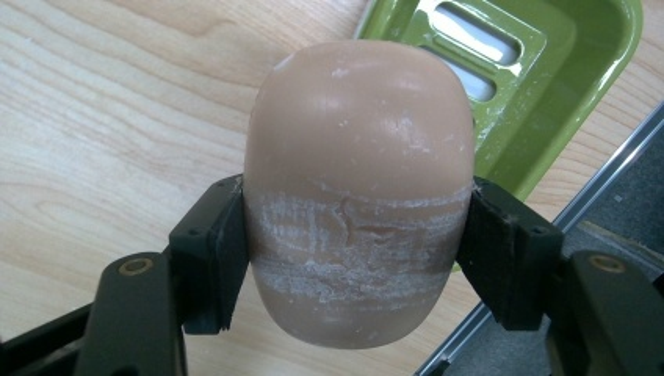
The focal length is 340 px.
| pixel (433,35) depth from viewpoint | 14 centimetres |
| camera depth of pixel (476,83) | 15 centimetres |
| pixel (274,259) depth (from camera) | 8 centimetres |
